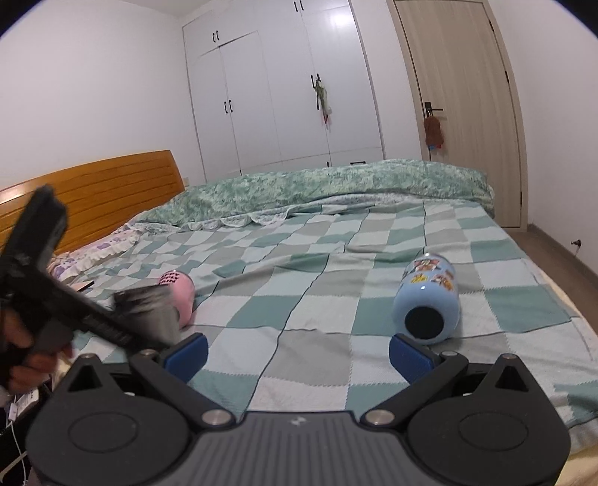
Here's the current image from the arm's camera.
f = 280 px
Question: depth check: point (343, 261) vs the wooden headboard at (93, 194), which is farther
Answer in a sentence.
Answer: Comparing the wooden headboard at (93, 194) and point (343, 261), the more distant object is the wooden headboard at (93, 194).

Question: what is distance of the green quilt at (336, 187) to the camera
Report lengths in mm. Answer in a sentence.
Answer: The camera is separated from the green quilt at (336, 187) by 1052 mm.

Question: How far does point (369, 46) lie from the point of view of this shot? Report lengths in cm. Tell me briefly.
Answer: Point (369, 46) lies at roughly 162.7 cm from the camera.

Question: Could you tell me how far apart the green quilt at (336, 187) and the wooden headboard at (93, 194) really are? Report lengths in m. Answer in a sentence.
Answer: Measured point to point, the green quilt at (336, 187) and the wooden headboard at (93, 194) are 1.536 m apart.

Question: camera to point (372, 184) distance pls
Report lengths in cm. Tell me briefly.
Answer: Measured from the camera, point (372, 184) is 99.6 cm away.

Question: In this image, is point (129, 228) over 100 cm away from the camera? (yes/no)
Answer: yes

